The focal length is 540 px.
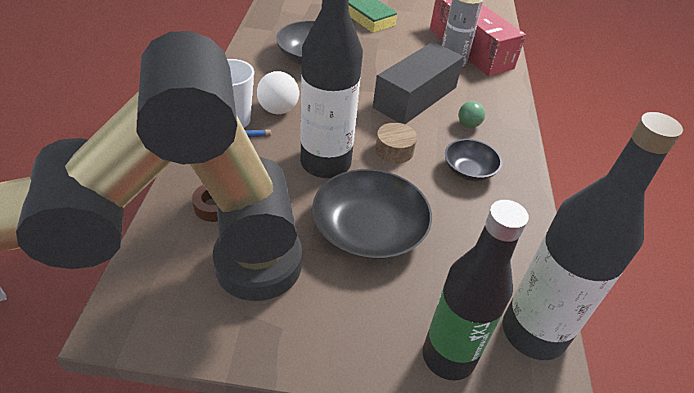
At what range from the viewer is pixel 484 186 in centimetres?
79.0

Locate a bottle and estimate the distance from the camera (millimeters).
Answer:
(588, 246), 469 millimeters

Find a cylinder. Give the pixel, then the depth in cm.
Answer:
(395, 142), 79.7 cm

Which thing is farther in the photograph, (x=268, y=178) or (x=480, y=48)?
(x=480, y=48)

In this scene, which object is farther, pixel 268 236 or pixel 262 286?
pixel 262 286

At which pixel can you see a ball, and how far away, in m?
(277,92), 0.825 m

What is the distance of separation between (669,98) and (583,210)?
81.72 inches

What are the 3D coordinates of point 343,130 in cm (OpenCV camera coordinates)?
(-0.5, -8.8, 72.2)

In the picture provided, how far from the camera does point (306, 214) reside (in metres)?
0.725

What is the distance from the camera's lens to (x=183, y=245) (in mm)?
675

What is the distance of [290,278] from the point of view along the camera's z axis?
0.623 m

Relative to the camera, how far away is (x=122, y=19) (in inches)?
90.91

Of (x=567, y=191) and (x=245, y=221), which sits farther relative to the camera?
(x=567, y=191)

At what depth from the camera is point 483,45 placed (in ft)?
3.226

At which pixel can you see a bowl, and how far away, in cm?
(472, 160), 82.2 cm

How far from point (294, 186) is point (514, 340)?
352 mm

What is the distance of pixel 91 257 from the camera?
47.3 cm

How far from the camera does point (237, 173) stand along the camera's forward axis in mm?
506

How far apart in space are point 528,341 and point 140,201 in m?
1.296

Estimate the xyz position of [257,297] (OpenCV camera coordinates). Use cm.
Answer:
(-10.2, 11.5, 61.6)

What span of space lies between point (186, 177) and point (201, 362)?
0.940ft
